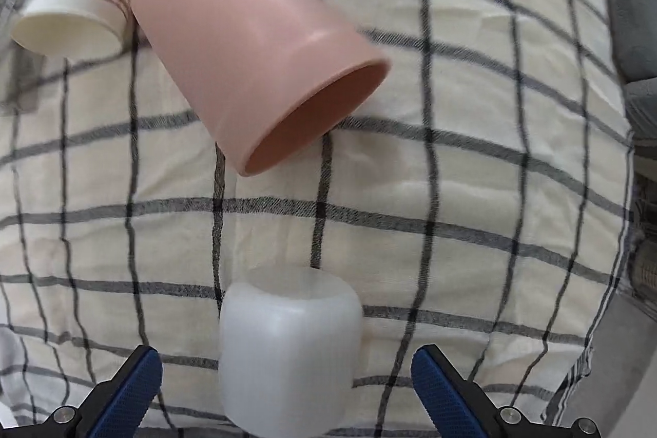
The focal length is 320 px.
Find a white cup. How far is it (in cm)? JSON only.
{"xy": [289, 358], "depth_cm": 11.6}
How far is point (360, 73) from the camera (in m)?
0.112
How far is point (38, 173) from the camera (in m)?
0.171
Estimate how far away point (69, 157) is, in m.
0.166
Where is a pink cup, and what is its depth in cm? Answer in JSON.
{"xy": [250, 55], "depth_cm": 8.1}
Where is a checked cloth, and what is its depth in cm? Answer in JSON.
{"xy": [461, 173], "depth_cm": 14.3}
